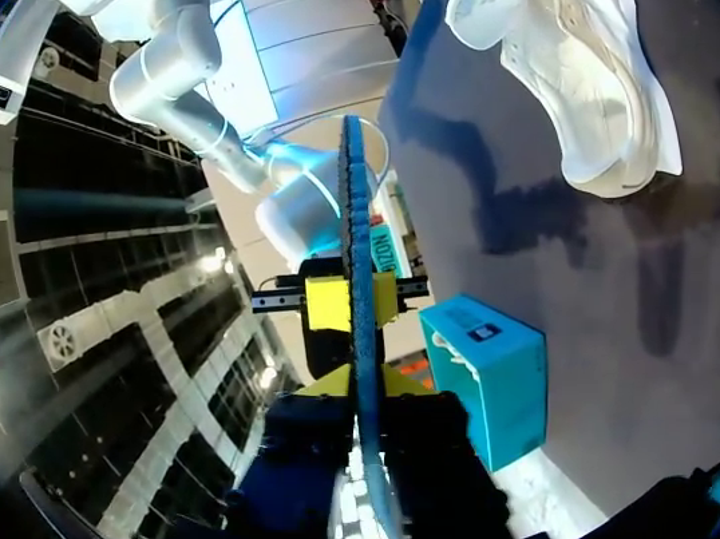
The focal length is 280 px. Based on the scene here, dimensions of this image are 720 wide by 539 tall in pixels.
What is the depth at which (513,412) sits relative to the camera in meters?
0.414

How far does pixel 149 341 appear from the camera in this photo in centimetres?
393.2

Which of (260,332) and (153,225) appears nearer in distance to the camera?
(153,225)

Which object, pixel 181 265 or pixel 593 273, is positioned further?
pixel 181 265

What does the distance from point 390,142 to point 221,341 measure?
6354 millimetres

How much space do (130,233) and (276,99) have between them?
4258 mm

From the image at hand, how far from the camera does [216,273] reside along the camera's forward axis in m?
6.303

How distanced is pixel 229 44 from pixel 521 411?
2163 millimetres

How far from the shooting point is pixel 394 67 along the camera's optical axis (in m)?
1.881

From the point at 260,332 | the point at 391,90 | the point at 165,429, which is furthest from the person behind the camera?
the point at 260,332

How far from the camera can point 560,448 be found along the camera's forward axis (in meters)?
0.380

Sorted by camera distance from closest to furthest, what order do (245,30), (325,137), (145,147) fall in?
(245,30) < (325,137) < (145,147)

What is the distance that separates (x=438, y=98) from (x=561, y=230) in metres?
0.365

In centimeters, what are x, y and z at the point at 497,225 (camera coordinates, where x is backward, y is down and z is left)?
(-46.8, -7.9, -24.9)

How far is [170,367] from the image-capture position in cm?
424.6

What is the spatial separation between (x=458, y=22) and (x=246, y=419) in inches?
294.37

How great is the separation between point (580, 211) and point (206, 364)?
6448mm

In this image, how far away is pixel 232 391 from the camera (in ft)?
18.776

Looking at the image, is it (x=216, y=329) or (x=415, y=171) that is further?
(x=216, y=329)

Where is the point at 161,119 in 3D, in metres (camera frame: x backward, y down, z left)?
(-0.328, -0.239, 0.327)

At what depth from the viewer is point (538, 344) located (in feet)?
1.323

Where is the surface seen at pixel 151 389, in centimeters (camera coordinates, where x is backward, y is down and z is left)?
(-361.9, 213.7, 362.9)

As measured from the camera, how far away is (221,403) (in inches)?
205.93
